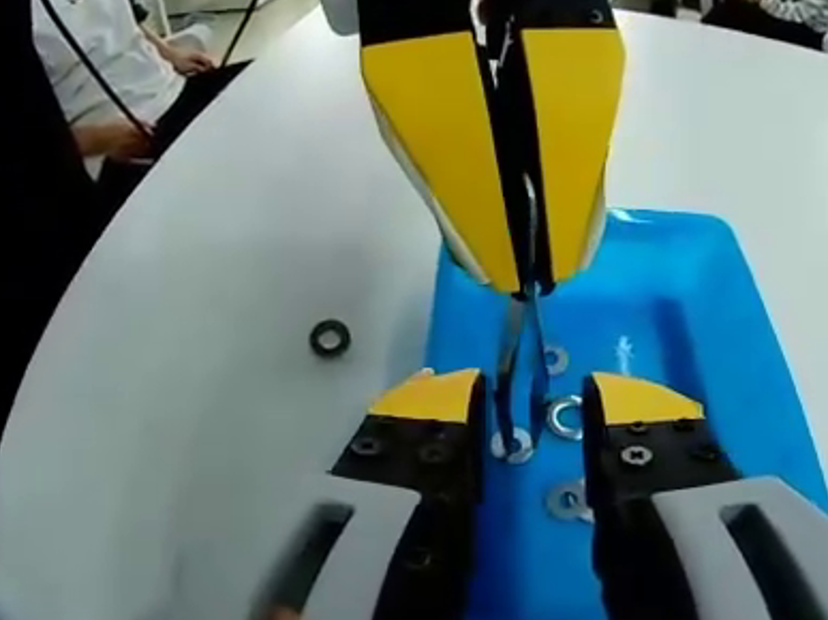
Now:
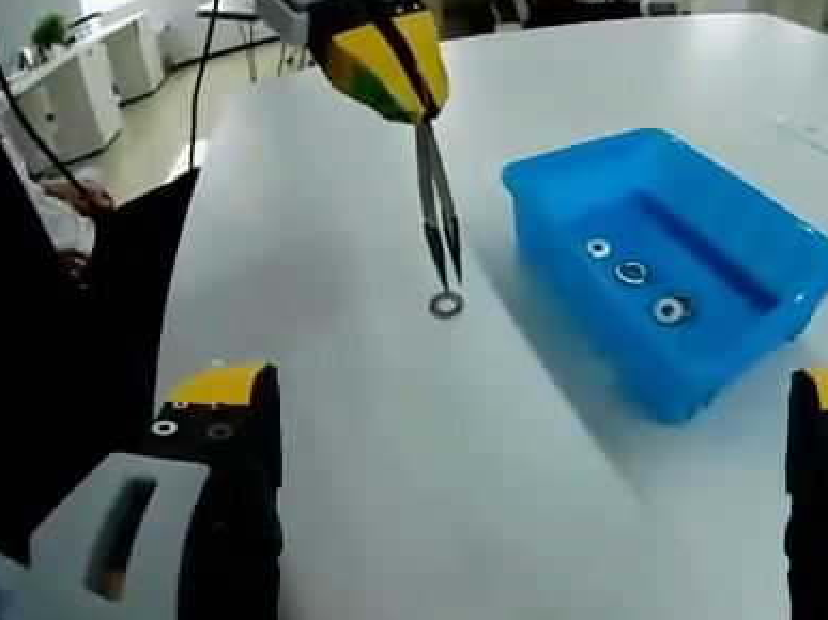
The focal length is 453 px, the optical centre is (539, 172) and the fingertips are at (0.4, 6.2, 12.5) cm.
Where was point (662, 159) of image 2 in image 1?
[708, 267]
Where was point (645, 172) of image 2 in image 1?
[683, 274]
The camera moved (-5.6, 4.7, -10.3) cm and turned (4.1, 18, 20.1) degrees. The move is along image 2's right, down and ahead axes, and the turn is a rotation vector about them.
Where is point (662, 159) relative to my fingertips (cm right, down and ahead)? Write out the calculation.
In image 1: (708, 267)
Lens distortion: small
Without the rotation = (708, 267) rotated by (-4.1, -18, -20.1) degrees = (588, 256)
Shift in y = 256 - 159 = 97 px
Pixels from centre = 256 - 172 = 84 px
Depth = (focal length * move down - pixels from centre * move ahead) / shift = (453 * 4.7 - 84 * (-10.3)) / 97 = (2129.1 - (-865.2)) / 97 = 2994.3 / 97 = 30.9 cm
Right of the camera ~ 8.6 cm
Down from the camera ~ -0.9 cm
From the fingertips = (right, down, depth) - fingertips = (8.6, -0.9, 30.9) - (0.4, 6.2, 12.5) = (8.2, -7.1, 18.4) cm
Would the fingertips close on that exact spot? no
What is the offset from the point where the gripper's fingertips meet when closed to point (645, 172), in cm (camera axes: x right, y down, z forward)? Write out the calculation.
In image 1: (683, 274)
Lens distortion: small
Without the rotation = (683, 274) rotated by (-4.1, -18, -20.1) degrees = (570, 272)
Shift in y = 272 - 172 = 100 px
Pixels from centre = 272 - 172 = 100 px
Depth = (focal length * move down - pixels from centre * move ahead) / shift = (453 * 4.7 - 100 * (-10.3)) / 100 = (2129.1 - (-1030)) / 100 = 3159.1 / 100 = 31.6 cm
Right of the camera = (x - centre x) * depth / focal length = (645 - 539) * 31.6 / 453 = 7.4 cm
Down from the camera = (y - centre y) * depth / focal length = (172 - 172) * 31.6 / 453 = 0.0 cm
From the fingertips = (right, down, depth) - fingertips = (7.4, 0.0, 31.6) - (0.4, 6.2, 12.5) = (7.0, -6.2, 19.1) cm
Would the fingertips close on that exact spot? no
